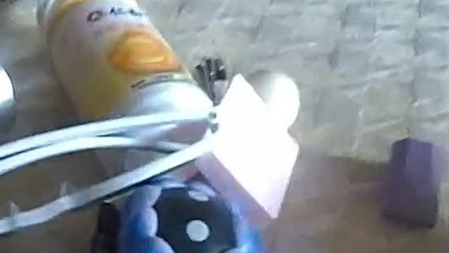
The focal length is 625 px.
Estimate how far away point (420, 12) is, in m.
0.371
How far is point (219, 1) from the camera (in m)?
0.351
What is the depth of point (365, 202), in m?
0.245
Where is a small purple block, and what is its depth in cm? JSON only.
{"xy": [416, 182], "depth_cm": 23.8}
